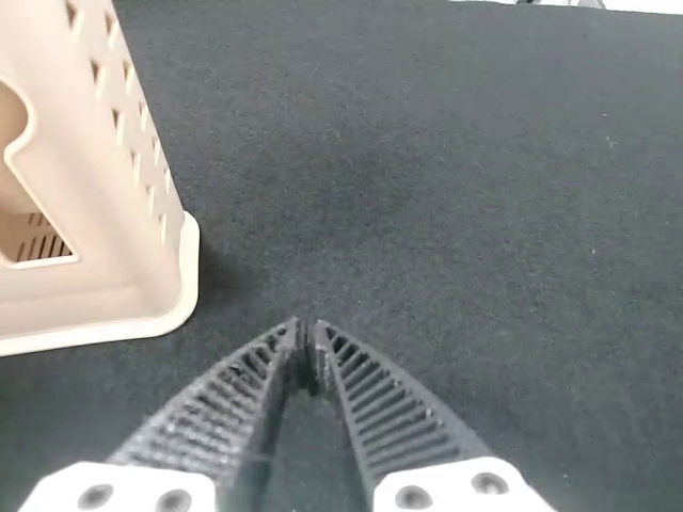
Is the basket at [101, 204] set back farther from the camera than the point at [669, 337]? no
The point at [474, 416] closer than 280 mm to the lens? yes
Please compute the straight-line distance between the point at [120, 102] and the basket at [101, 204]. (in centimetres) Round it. 3 cm
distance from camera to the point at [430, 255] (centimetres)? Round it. 23 cm
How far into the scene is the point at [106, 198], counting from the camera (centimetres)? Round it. 14 cm
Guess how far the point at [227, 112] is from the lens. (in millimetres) 296 mm
